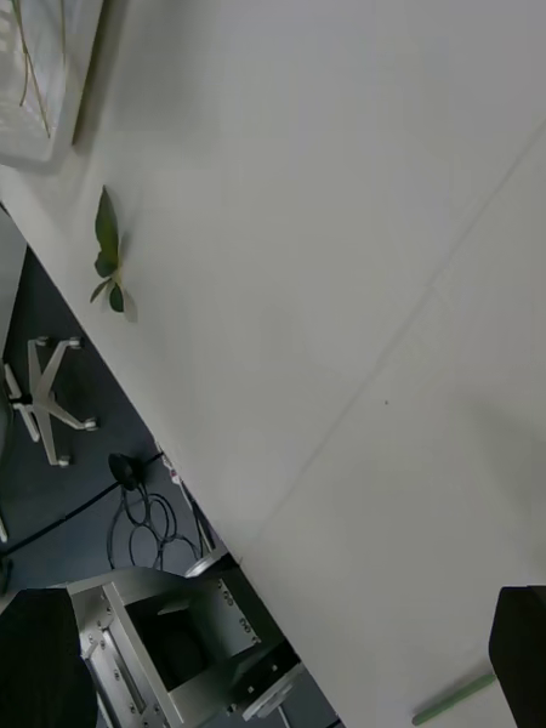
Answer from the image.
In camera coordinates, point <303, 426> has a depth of 38.3 cm.
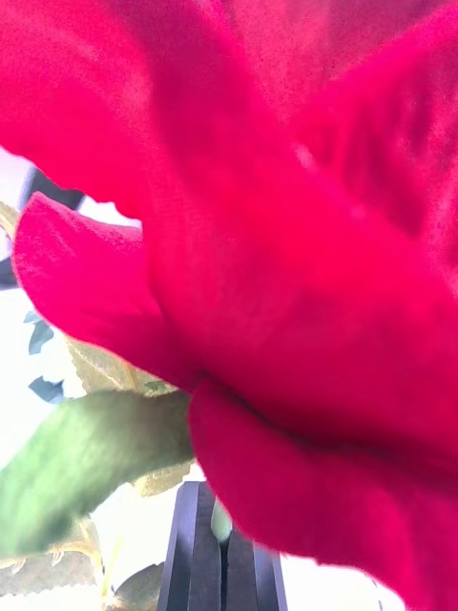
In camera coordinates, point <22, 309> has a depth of 55.7 cm.
